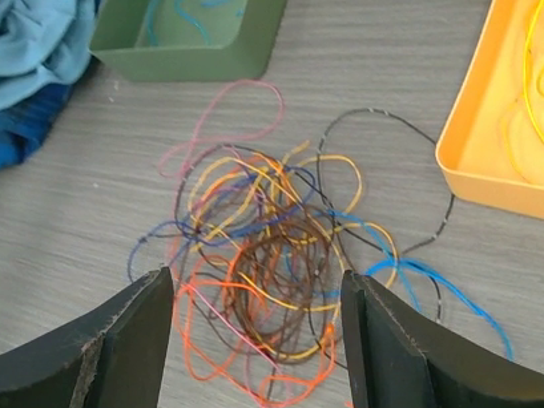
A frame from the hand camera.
[request] I want to know how far the spot at 306,303 is from the camera. Give it in centimeters.
[reply] about 39.8 cm
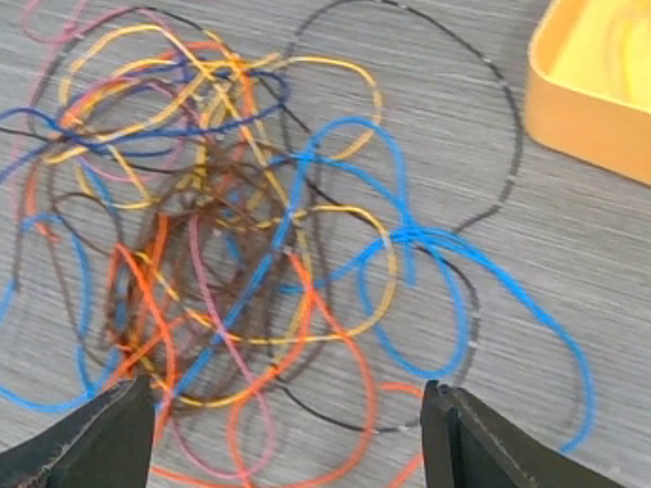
[request] I want to know how far the spot at 14,50 is from the camera. Give it in centimeters.
[reply] about 41.3 cm
